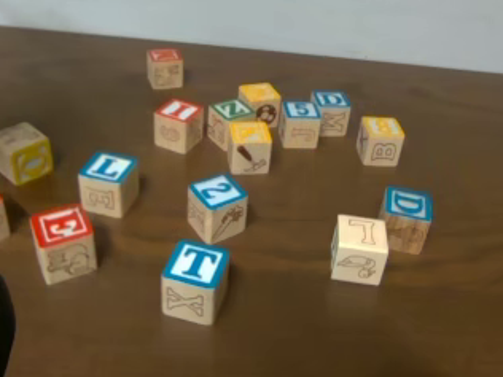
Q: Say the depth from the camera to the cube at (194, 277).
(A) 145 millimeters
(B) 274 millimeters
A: (B)
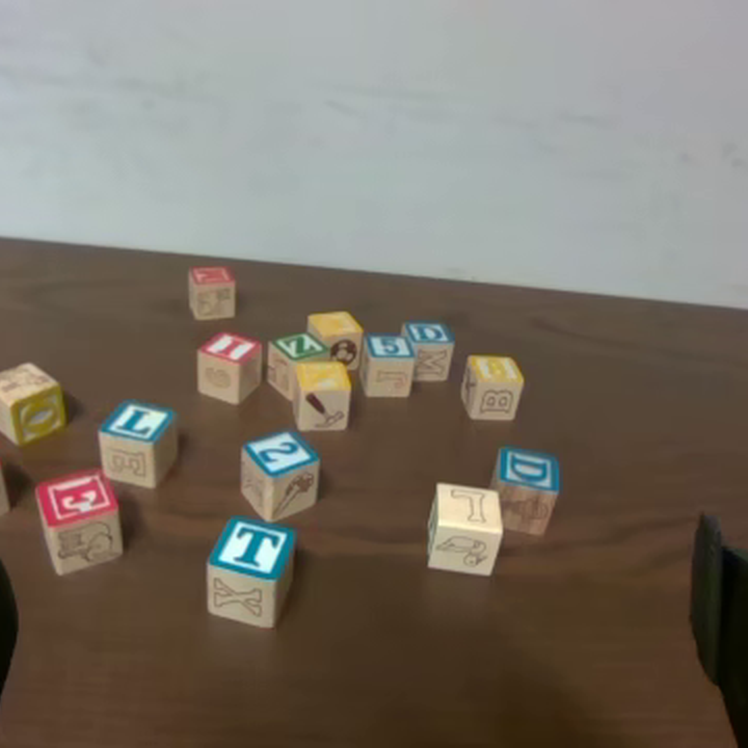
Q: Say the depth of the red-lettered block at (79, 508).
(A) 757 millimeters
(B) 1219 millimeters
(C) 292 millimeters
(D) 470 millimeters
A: (C)
